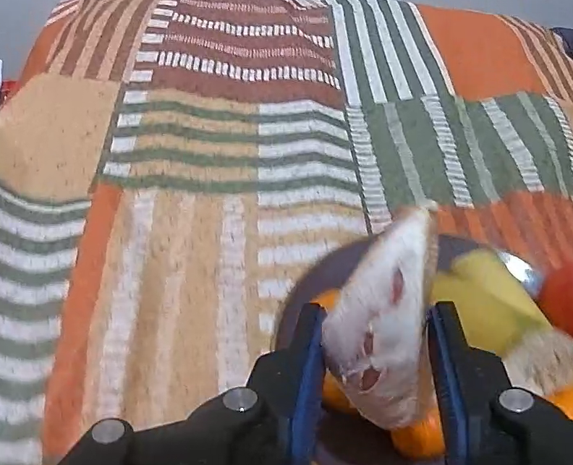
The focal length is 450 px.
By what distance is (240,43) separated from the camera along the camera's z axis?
413mm

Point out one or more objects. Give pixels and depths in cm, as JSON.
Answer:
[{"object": "pale pink-white pomelo wedge", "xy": [386, 315], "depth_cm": 11.0}]

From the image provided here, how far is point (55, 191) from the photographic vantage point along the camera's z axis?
0.951ft

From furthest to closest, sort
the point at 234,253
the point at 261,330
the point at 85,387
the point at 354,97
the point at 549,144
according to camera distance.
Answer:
the point at 354,97, the point at 549,144, the point at 234,253, the point at 261,330, the point at 85,387

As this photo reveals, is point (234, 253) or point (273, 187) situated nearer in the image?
point (234, 253)

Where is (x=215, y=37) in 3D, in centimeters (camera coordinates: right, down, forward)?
(-7.6, -18.8, 40.7)

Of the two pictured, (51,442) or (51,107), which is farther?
(51,107)

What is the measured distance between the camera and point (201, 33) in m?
0.40

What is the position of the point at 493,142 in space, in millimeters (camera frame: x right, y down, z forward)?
(177, -78, 350)

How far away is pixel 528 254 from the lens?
0.27 meters

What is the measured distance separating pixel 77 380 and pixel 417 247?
0.18 meters

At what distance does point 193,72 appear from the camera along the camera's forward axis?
36.9 centimetres

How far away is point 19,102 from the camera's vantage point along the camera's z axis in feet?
1.03

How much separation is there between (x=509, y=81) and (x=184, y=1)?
1.175ft

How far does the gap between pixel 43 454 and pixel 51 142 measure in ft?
0.75

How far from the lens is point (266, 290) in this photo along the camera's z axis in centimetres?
25.9

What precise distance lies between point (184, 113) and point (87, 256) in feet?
0.48

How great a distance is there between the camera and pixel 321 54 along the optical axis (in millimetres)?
420
